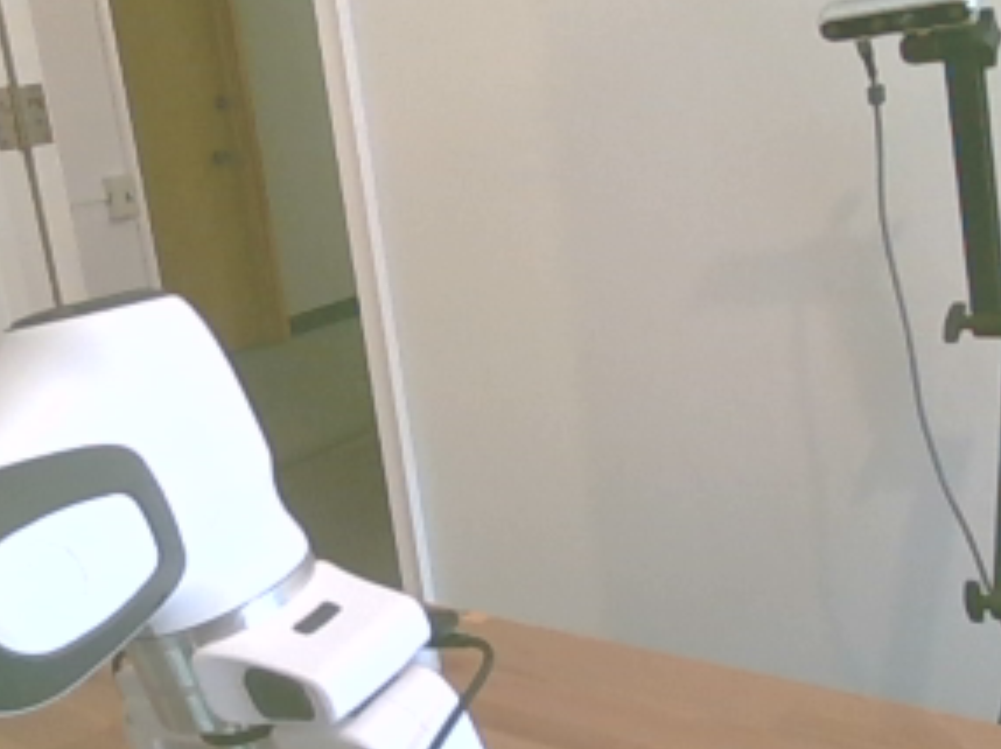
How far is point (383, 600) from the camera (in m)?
0.564
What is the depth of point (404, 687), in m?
0.547
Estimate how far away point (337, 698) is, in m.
0.521
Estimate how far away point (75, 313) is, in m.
0.527
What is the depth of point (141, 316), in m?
0.531
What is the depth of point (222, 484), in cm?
54.2
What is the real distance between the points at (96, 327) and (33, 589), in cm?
10.3
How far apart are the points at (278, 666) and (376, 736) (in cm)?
4.6
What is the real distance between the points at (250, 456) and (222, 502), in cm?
2.3
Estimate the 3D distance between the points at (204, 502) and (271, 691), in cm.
7.8
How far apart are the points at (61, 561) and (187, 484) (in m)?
0.066
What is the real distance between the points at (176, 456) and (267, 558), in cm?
5.8
